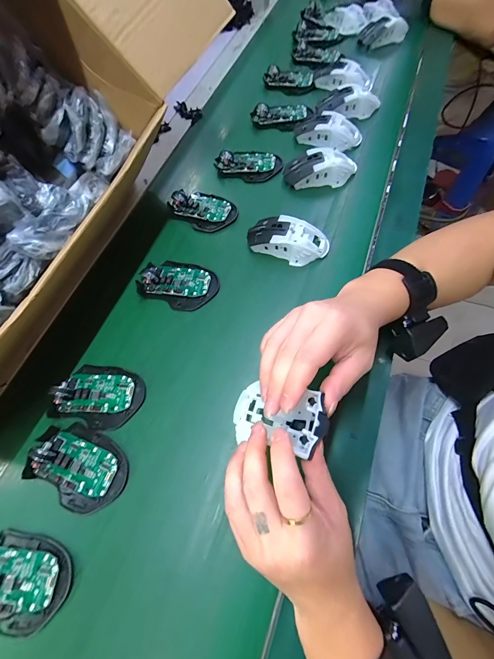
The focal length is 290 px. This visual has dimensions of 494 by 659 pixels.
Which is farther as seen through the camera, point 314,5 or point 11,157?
point 314,5

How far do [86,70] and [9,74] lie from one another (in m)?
0.09

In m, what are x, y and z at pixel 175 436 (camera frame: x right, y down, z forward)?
(-0.085, 0.126, 0.349)

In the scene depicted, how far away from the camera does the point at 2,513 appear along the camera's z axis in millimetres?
322

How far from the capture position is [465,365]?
475 mm

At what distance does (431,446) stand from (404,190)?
38.9 centimetres

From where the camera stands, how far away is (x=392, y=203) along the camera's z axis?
454mm

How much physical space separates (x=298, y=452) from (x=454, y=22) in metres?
0.88

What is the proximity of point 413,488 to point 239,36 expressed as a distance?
102.3 cm

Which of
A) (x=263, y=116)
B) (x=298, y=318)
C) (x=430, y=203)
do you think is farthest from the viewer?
(x=430, y=203)

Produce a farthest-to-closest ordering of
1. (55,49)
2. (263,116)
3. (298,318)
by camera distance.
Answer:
1. (263,116)
2. (55,49)
3. (298,318)

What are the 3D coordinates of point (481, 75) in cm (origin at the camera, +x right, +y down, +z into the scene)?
(61.6, -66.7, 74.3)

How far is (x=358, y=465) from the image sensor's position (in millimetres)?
309

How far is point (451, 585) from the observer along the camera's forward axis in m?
0.36

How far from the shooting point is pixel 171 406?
35.9 cm

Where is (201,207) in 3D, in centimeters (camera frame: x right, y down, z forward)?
(-7.4, -20.0, 46.8)

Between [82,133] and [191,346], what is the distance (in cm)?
32.7

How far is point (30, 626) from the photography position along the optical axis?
0.906ft

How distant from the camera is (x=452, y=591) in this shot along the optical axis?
36.2 cm

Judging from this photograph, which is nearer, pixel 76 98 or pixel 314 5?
pixel 76 98

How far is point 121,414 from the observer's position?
34.8cm

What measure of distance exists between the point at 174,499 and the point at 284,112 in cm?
65.5

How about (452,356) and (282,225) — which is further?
(452,356)
